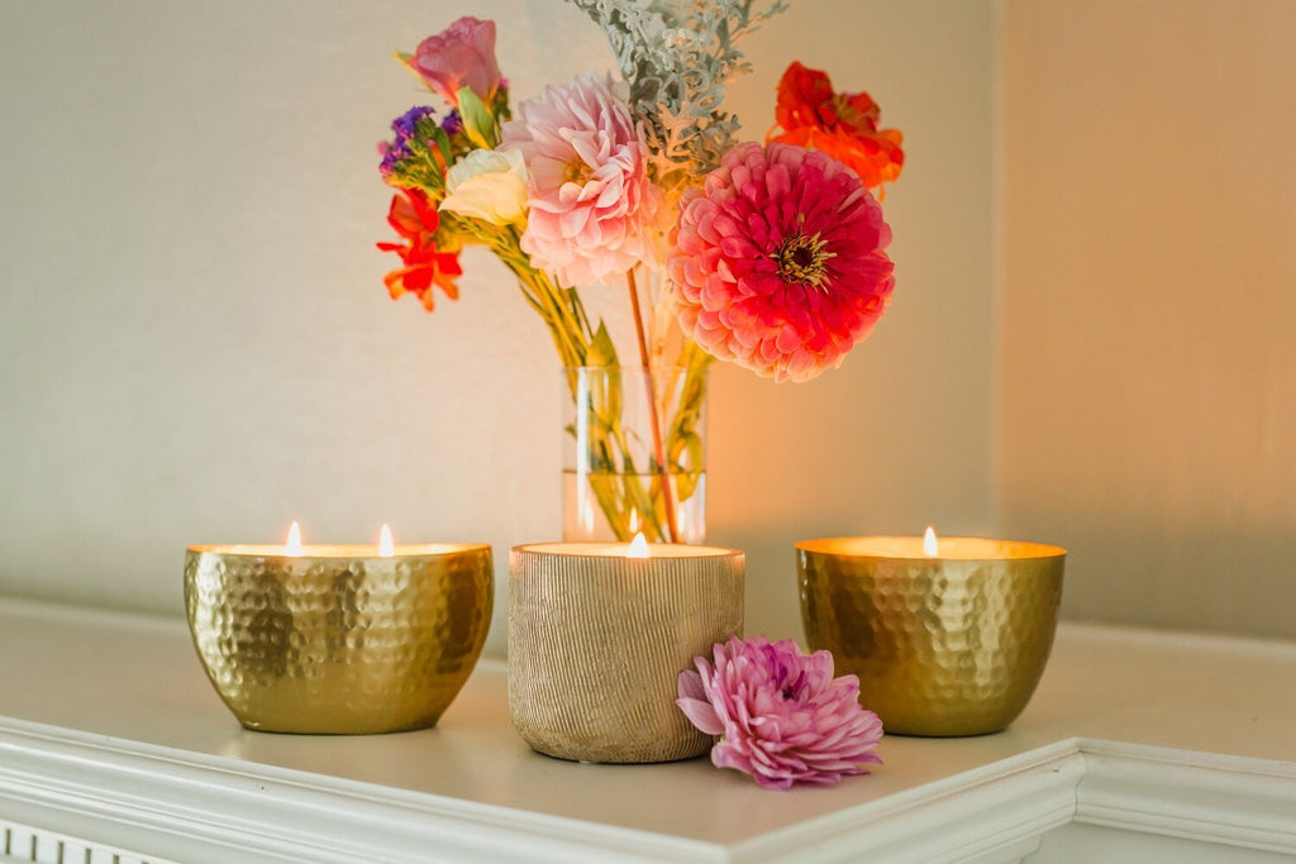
[request] How wide is the cream ribbed candle holder where the fingers would close on it?
[reply] ~119 millimeters
[request] How wide is the glass vase where the fingers would close on it?
[reply] ~72 millimeters
[request] Depth reading at the gold hammered candle bowl near (337, 633)?
[reply] ~1000 millimeters
[request] What's the camera's distance to the glass vase?
[reply] ~1117 millimeters
[request] How far do you reckon the glass vase near (634, 453) is from the gold hammered candle bowl near (337, 633)?
[reply] ~197 millimeters
[request] What depth would a depth sensor at the camera report for the cream ribbed candle holder?
[reply] ~951 millimeters
